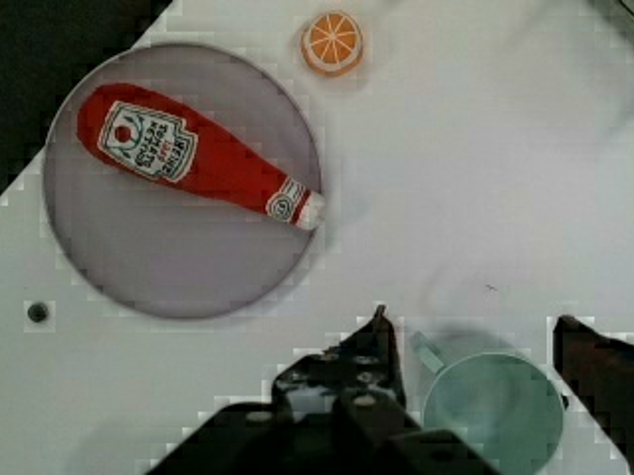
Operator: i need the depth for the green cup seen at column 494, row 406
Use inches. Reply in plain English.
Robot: Along the camera's viewing axis, the green cup seen at column 494, row 406 is 21.4 inches out.
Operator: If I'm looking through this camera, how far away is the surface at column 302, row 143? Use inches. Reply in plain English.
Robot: The estimated depth of the surface at column 302, row 143 from the camera is 22.2 inches.
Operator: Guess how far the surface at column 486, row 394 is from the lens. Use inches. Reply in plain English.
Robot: The surface at column 486, row 394 appears at a camera distance of 21.5 inches.
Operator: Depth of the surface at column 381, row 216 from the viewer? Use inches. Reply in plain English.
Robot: From where the picture was taken, the surface at column 381, row 216 is about 22.4 inches away.
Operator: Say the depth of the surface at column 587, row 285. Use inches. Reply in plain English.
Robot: The surface at column 587, row 285 appears at a camera distance of 21.9 inches.
